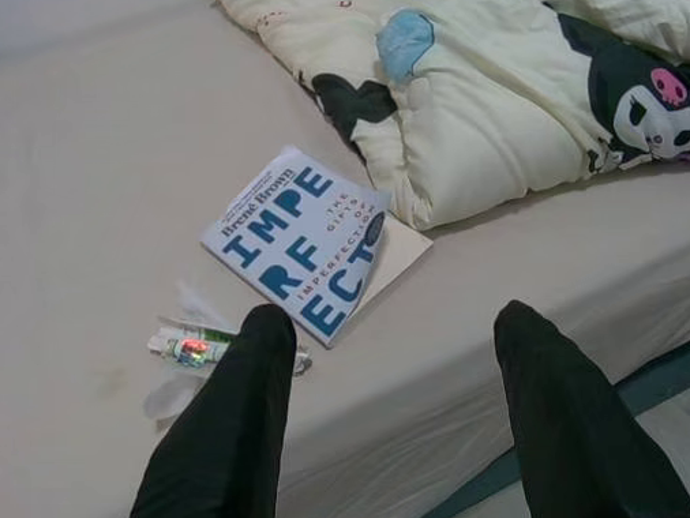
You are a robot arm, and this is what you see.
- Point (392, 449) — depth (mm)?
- 471 millimetres
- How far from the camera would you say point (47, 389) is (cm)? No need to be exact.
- 48 centimetres
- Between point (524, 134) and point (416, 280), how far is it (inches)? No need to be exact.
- 7 inches
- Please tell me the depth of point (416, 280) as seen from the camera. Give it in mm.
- 507 millimetres
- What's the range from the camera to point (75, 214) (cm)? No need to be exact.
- 64 centimetres
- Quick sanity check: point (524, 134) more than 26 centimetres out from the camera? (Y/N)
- Y
